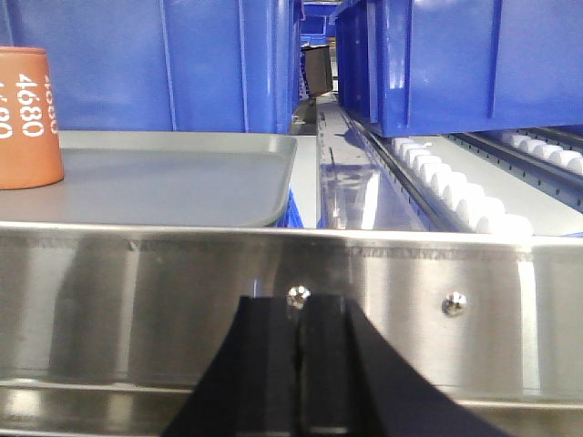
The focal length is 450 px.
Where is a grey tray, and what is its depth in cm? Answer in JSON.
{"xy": [182, 182], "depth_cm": 31.6}
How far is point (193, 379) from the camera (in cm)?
16.1
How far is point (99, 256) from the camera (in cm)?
13.9
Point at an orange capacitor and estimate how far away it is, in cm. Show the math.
Location: (27, 117)
Opposite edges: (31, 47), (31, 188)
Span in pixels = 188 − 47 = 141 px
Real span ≈ 8.4 cm
Depth = focal length × real span ÷ span in pixels = 450 × 8.4 ÷ 141 = 26.8 cm
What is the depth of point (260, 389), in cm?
8.2
